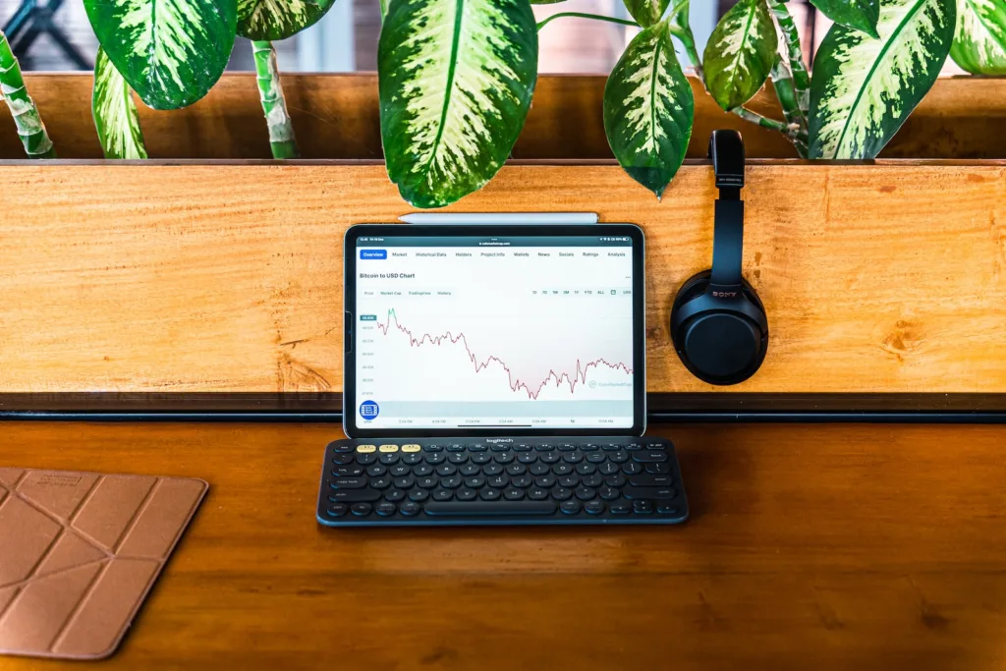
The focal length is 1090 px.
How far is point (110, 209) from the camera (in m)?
0.898
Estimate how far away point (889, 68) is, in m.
0.853
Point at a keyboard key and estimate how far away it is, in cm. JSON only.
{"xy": [490, 508], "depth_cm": 81.6}
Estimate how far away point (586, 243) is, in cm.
89.7
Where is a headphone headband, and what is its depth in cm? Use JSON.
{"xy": [727, 211], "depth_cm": 88.4}
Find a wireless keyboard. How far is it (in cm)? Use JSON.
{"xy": [502, 482], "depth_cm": 83.9}
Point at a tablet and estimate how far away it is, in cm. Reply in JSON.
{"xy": [494, 330], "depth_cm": 90.1}
